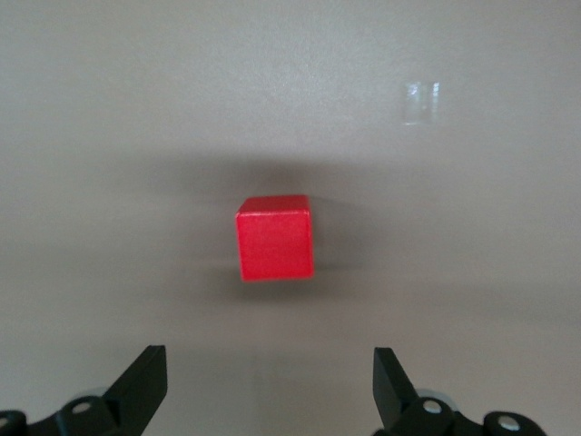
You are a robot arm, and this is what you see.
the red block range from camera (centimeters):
24
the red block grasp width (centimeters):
5
